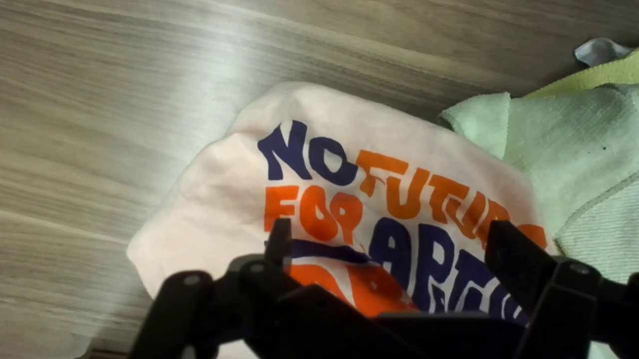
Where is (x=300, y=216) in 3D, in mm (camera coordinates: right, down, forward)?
(-11, 20, 206)

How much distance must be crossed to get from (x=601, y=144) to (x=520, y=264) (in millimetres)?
120

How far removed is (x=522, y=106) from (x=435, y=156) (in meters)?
0.064

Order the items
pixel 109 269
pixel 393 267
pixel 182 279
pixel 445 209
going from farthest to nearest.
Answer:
pixel 109 269 > pixel 445 209 > pixel 393 267 > pixel 182 279

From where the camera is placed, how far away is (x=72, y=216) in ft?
0.862

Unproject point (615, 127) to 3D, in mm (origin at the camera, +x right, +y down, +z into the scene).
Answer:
(162, -30, 202)

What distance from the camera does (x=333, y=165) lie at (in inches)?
8.04

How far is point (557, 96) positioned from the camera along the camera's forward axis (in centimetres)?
21.7

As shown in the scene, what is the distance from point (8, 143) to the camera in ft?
0.837

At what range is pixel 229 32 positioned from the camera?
0.247 meters

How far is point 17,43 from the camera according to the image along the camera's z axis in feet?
0.807

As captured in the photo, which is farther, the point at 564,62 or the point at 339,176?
the point at 564,62

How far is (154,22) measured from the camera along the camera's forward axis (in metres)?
0.245

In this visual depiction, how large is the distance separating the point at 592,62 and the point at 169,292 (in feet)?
0.956

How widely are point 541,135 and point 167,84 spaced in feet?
0.788

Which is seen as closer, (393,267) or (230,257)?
(393,267)

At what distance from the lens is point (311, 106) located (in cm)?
21.4

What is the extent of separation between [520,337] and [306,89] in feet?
0.558

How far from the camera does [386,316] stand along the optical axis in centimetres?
9.7

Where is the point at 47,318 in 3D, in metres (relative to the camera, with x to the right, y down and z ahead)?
(-0.204, 0.102, 0.273)

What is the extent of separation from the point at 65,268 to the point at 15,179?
0.071 m

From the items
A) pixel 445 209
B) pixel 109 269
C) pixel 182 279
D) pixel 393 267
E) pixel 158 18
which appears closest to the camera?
pixel 182 279

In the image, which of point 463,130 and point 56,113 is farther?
point 56,113
